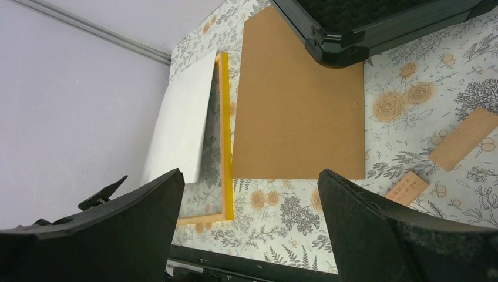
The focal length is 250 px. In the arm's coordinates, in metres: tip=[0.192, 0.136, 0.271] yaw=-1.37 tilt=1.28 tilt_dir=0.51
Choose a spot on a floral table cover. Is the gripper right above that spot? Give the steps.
Floral table cover: at (431, 80)
Spot straight below the gripper: (400, 195)
Offset right in the picture: about 0.059 m
Offset up in the picture: about 0.143 m
Picture right, in the arm's axes = (cos(yaw), sin(yaw)) = (cos(-1.37), sin(-1.37)) = (0.199, -0.980)
Picture up, in the arm's axes = (-sin(yaw), cos(yaw)) = (0.980, 0.199)
Move = offset right * picture right + offset up * picture up = 0.059 * (0.199, -0.980) + 0.143 * (0.980, 0.199) = (0.152, -0.029) m
Goal = tip + move = (0.192, 0.136) + (0.152, -0.029) = (0.344, 0.107) m
Length of the move = sqrt(0.152^2 + (-0.029)^2) = 0.155 m
Lined up (within 0.02 m)? 0.155 >= 0.02, so no
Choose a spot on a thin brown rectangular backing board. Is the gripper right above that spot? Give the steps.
Thin brown rectangular backing board: at (299, 136)
Spot straight below the gripper: (400, 195)
Offset right in the picture: about -0.149 m
Offset up in the picture: about 0.113 m
Picture right, in the arm's axes = (cos(yaw), sin(yaw)) = (cos(-1.37), sin(-1.37)) = (0.199, -0.980)
Picture up, in the arm's axes = (-sin(yaw), cos(yaw)) = (0.980, 0.199)
Move = offset right * picture right + offset up * picture up = -0.149 * (0.199, -0.980) + 0.113 * (0.980, 0.199) = (0.081, 0.169) m
Goal = tip + move = (0.192, 0.136) + (0.081, 0.169) = (0.273, 0.305) m
Length of the move = sqrt(0.081^2 + 0.169^2) = 0.187 m
Lined up (within 0.02 m)? 0.187 >= 0.02, so no
